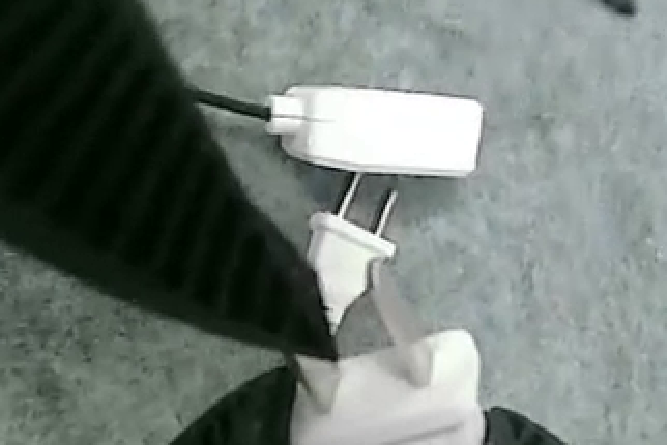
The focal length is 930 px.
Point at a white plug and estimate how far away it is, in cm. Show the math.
Position in the image: (396, 133)
Edges: (270, 123), (479, 139)
Span in pixels = sqrt((479 - 270)**2 + (139 - 123)**2) = 210 px
True span ~ 5.6 cm
Depth = focal length * true span / span in pixels = 930 * 5.6 / 210 = 24.8 cm
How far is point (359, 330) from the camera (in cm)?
26.6
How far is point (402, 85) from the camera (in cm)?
27.9
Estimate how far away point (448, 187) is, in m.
0.29
